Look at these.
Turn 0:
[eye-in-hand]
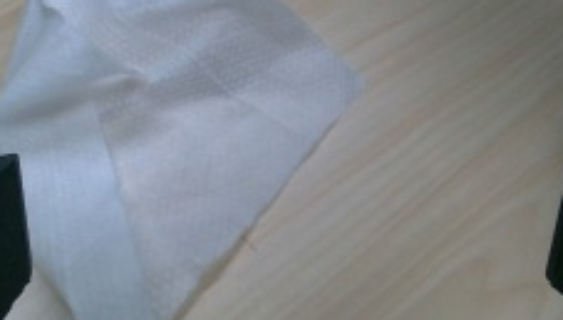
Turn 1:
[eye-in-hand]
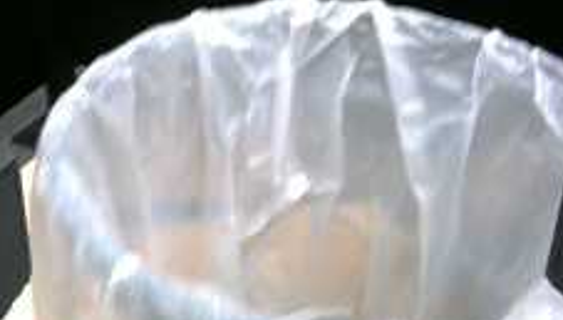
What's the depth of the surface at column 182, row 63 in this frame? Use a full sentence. The distance from the camera to the surface at column 182, row 63 is 10.9 inches.
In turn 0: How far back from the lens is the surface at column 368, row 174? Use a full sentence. From where the picture was taken, the surface at column 368, row 174 is about 9.2 inches away.
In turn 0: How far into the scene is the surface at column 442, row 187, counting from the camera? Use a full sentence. The distance between the lens and the surface at column 442, row 187 is 9.3 inches.
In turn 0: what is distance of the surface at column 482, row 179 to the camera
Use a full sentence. The camera is separated from the surface at column 482, row 179 by 9.5 inches.
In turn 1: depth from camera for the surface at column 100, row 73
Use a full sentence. Measured from the camera, the surface at column 100, row 73 is 9.4 inches away.
